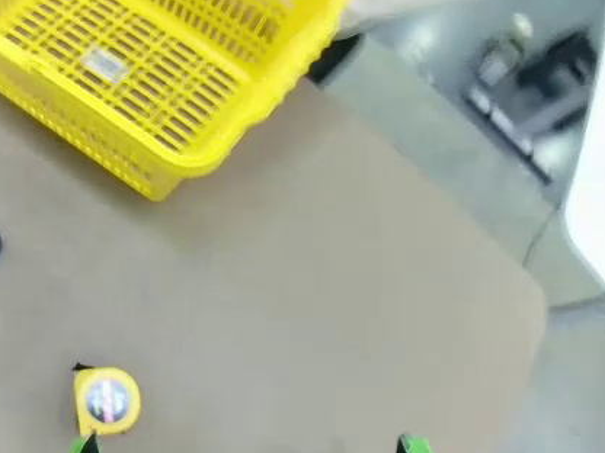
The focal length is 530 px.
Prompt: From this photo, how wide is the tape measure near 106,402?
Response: 59 millimetres.

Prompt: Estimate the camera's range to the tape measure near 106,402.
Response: 447 millimetres.

